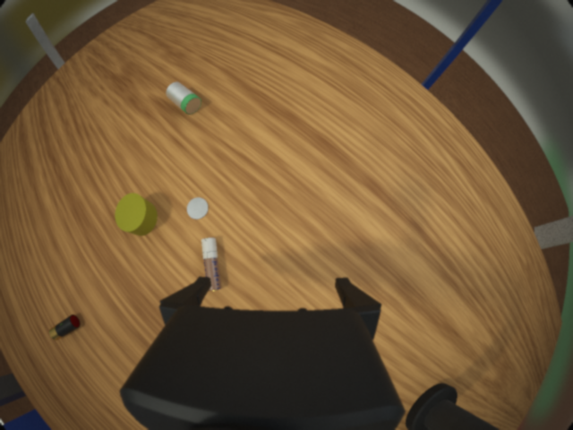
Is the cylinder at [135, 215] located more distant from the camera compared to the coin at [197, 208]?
no
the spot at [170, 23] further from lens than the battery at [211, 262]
yes
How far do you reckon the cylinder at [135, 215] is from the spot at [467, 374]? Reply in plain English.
roughly 20.3 inches
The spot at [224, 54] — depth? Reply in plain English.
Maybe 11.1 inches.
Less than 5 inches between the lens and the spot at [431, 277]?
no
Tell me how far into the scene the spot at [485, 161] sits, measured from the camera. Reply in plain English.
12.0 inches from the camera.
